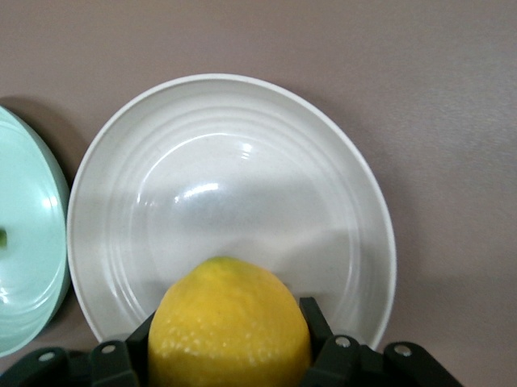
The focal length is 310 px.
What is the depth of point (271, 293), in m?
0.125
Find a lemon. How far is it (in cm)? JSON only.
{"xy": [229, 326], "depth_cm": 10.7}
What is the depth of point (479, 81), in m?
0.149
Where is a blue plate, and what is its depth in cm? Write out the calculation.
Pixel: (35, 191)
Endpoints: (34, 132), (34, 337)
Span in the image = 337 - 132 = 205 px
Actual span ≈ 14.9 cm
Depth = focal length × actual span / span in the image = 310 × 14.9 / 205 = 22.5 cm
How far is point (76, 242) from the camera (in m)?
0.198
